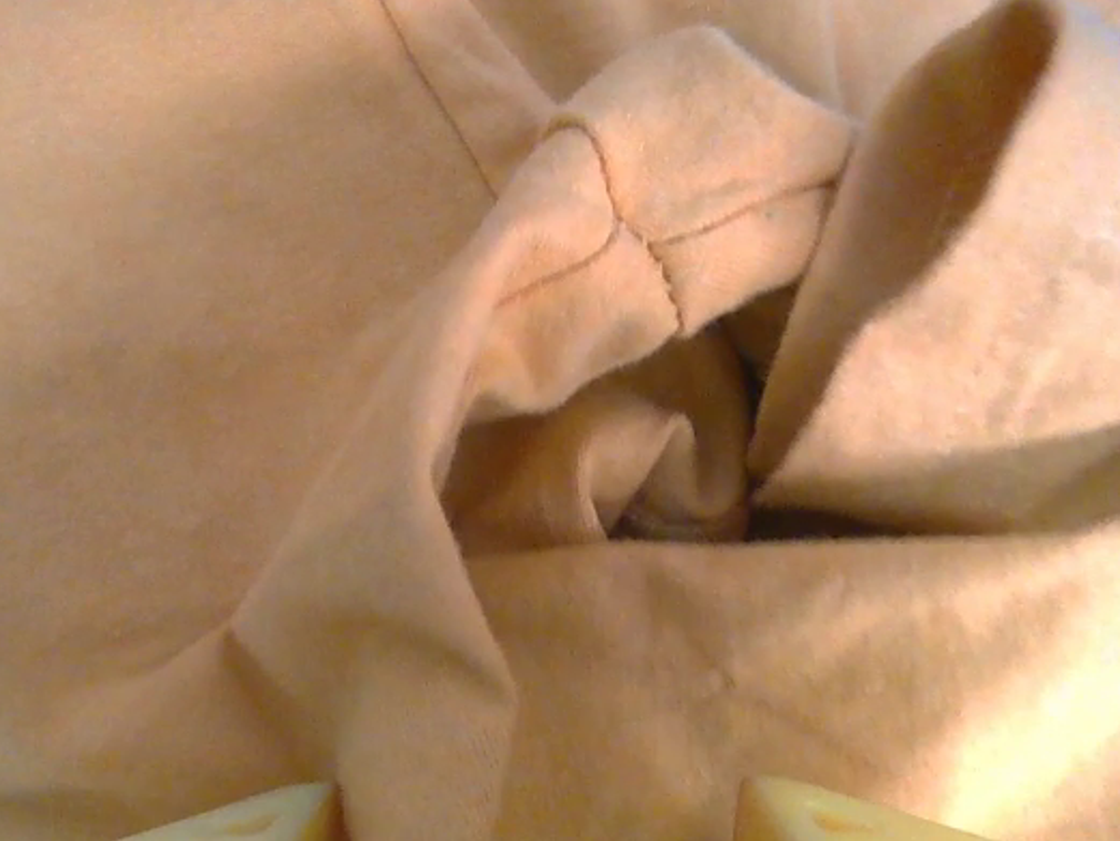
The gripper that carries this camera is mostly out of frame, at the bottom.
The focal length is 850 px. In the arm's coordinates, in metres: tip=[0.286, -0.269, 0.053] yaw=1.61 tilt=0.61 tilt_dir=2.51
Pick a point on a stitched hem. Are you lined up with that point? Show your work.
Stitched hem: at (633, 220)
Where the gripper would land if lowered vertically: (533, 824)
Gap right in the image: about 0.003 m
Gap up in the image: about 0.062 m
Image right, in the arm's axes = (cos(yaw), sin(yaw)) = (cos(1.61), sin(1.61)) = (-0.039, 0.999)
Image up, in the arm's axes = (-sin(yaw), cos(yaw)) = (-0.999, -0.039)
Move = gap right * image right + gap up * image up = 0.003 * (-0.039, 0.999) + 0.062 * (-0.999, -0.039) = (-0.062, 0.001) m
New position = tip + move = (0.286, -0.269) + (-0.062, 0.001) = (0.224, -0.268) m
Length of the move = sqrt((-0.062)^2 + 0.001^2) = 0.062 m
Lined up (within 0.02 m)? 0.062 >= 0.02, so no
